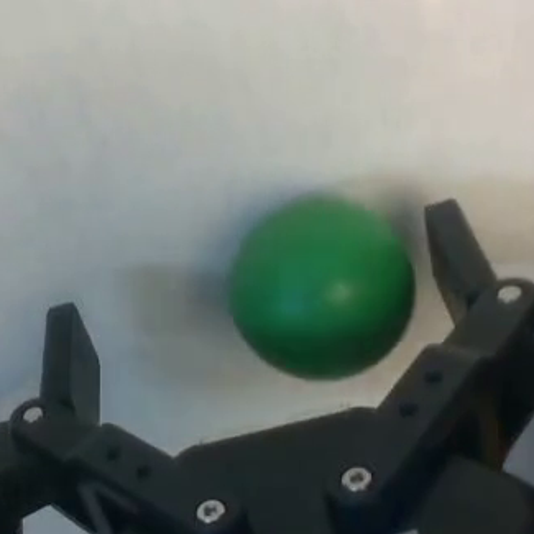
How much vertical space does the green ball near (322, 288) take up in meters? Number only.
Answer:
0.047
